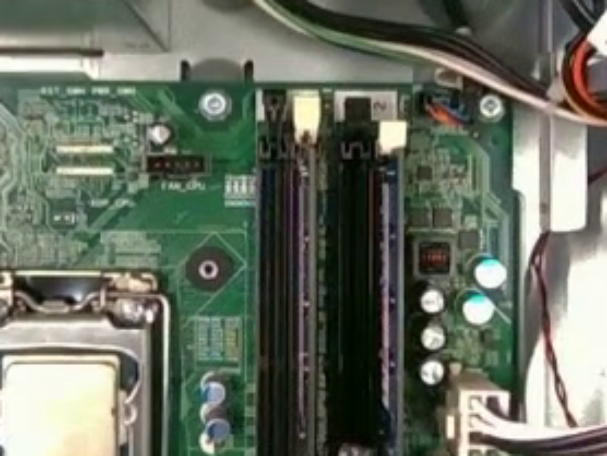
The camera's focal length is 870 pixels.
> From this vantage point, how far off is the surface at <228, 230>?
0.229 m
> How far would I have to move to get from the surface at <81, 267> to the surface at <29, 324> in a straight line?
0.020 m
> Distance of the surface at <29, 324> from the lens?
0.223 m
> From where this photo was taken, how far away is the surface at <81, 267>?
0.228 m
> What's the distance between the surface at <592, 350> and the surface at <228, 230>?
0.109 m
> Where along the depth axis is the surface at <201, 118>, counting from the camera?
0.227 m
> is the surface at <522, 27> closer than 0.5 m to the camera
(yes/no)
yes
